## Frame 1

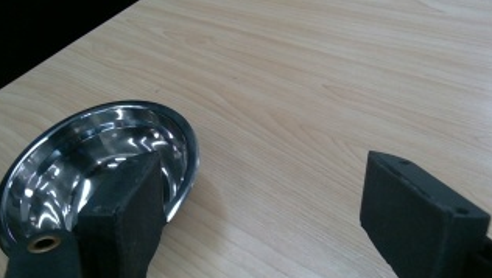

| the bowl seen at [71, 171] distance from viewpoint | 25 cm. |
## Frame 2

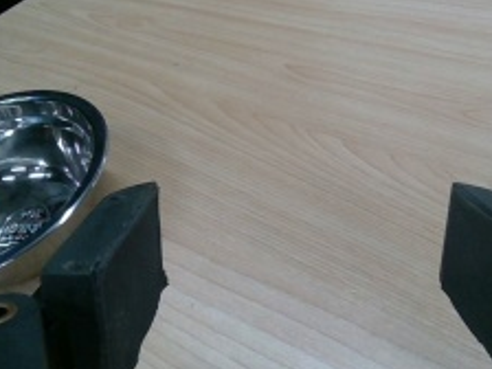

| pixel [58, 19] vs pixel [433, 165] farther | Pixel [58, 19]. |
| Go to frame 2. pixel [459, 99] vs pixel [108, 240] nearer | Pixel [108, 240]. |
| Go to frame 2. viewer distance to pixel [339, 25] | 37 cm. |
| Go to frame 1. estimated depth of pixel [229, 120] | 30 cm. |
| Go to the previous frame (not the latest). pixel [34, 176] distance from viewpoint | 23 cm. |
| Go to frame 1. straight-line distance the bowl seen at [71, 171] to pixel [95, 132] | 4 cm. |
